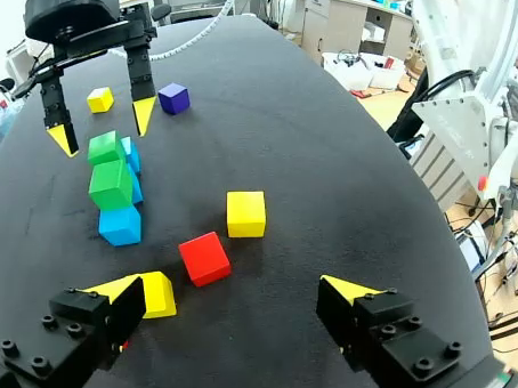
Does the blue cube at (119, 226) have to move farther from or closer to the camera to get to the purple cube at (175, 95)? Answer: farther
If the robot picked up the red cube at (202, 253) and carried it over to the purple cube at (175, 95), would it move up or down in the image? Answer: up
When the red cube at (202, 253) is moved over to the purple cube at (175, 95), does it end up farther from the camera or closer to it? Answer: farther
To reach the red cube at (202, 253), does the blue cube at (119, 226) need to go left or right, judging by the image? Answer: right
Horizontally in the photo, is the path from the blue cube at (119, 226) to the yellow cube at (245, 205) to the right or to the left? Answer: right
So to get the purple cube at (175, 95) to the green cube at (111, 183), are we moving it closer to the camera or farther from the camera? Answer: closer
